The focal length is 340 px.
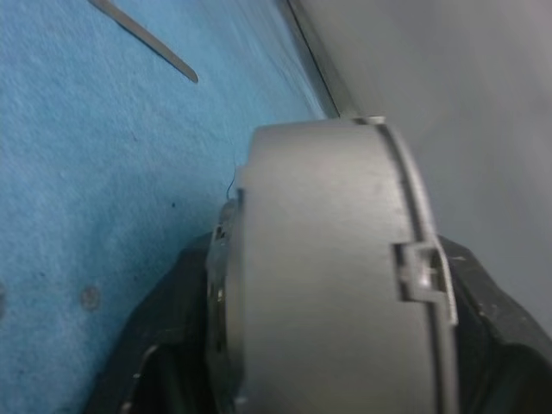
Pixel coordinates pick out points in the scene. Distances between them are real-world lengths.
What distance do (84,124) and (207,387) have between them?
88 millimetres

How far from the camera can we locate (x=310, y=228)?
0.208 feet

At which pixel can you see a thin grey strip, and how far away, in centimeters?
(147,39), 17.2 centimeters

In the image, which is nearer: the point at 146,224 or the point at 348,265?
the point at 348,265

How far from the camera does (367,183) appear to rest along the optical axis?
67 mm

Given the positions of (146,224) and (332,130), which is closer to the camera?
(332,130)

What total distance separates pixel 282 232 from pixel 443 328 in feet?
0.110

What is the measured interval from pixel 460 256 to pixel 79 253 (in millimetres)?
92

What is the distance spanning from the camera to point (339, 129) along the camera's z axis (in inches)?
3.02

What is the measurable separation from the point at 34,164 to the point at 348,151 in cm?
7.8

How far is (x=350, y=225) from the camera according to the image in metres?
0.063

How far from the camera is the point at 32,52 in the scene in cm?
10.2

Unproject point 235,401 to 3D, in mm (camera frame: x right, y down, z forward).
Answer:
(-7, 34, 60)

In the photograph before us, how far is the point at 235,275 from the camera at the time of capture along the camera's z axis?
0.209 feet

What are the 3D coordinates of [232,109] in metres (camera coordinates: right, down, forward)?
(-0.030, -0.068, 0.232)

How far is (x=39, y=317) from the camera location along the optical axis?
2.79 inches

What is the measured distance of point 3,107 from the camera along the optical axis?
0.281 ft

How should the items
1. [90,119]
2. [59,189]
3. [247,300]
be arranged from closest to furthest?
1. [247,300]
2. [59,189]
3. [90,119]
